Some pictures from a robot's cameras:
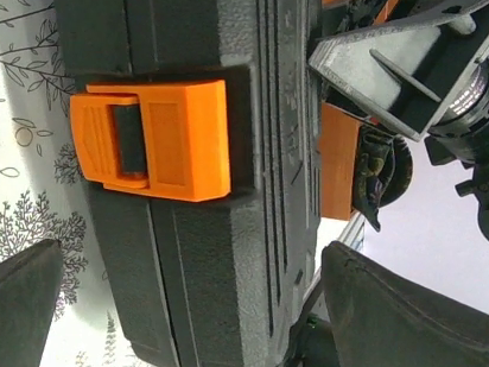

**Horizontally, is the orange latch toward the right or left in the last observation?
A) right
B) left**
B

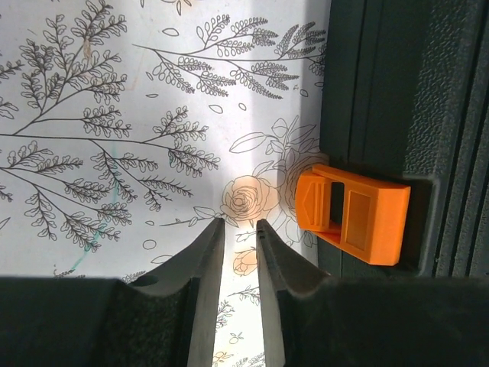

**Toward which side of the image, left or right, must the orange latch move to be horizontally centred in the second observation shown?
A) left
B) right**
A

